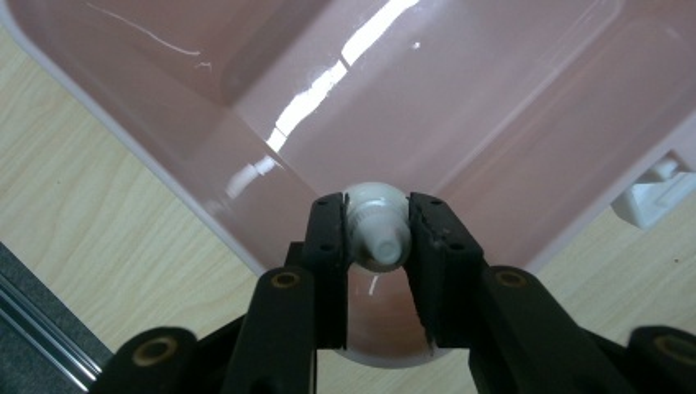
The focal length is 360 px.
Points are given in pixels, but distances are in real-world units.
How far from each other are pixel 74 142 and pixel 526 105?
27.6cm

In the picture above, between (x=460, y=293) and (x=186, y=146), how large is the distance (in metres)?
0.09

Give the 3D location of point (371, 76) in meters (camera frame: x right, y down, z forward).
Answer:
(0.014, -0.071, 0.207)

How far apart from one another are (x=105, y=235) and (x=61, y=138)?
0.218ft

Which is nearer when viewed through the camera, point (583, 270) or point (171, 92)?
point (171, 92)

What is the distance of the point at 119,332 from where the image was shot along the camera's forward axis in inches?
9.20

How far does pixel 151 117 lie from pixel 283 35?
12.1cm

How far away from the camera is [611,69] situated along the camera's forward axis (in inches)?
7.88

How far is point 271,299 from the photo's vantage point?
6.5cm

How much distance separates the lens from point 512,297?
6.4 centimetres

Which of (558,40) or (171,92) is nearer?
(171,92)

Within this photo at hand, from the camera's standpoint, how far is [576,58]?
20.1cm

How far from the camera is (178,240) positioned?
22.5 centimetres

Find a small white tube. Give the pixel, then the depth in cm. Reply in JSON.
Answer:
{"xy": [376, 225], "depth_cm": 9.5}

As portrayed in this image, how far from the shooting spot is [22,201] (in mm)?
228

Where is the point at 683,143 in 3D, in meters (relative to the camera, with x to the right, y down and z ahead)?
(0.078, -0.013, 0.082)

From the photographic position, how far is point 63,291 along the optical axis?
0.23 metres
